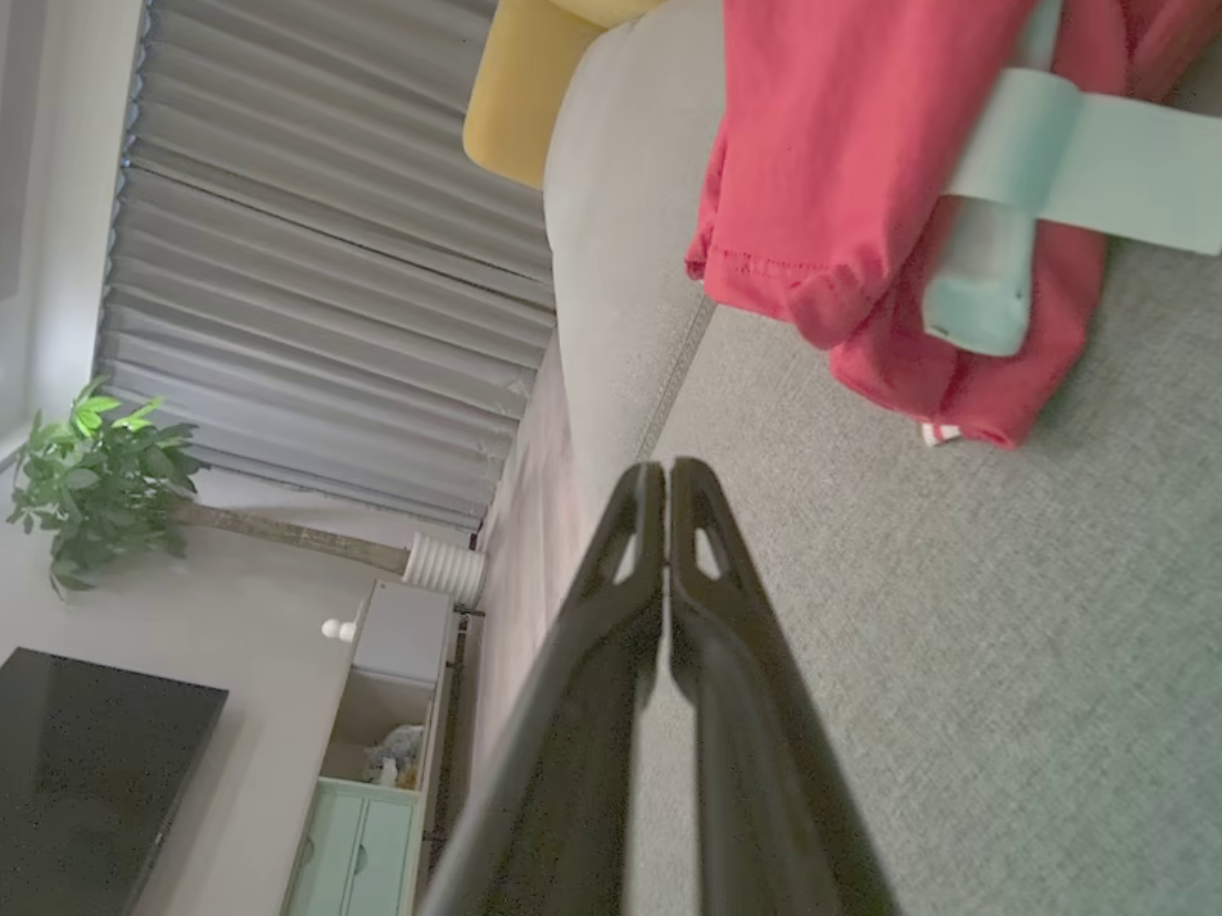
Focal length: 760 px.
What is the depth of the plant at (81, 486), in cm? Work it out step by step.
True size ≈ 72.9 cm
Edges: (12, 512), (186, 449)
Apparent size = √((186 - 12)² + (512 - 449)²) = 185 px
Distance = focal length × true size / apparent size = 760 × 72.9 / 185 = 299.5 cm
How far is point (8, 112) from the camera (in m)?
2.883
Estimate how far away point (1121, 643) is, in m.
0.135
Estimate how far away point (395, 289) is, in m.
3.682
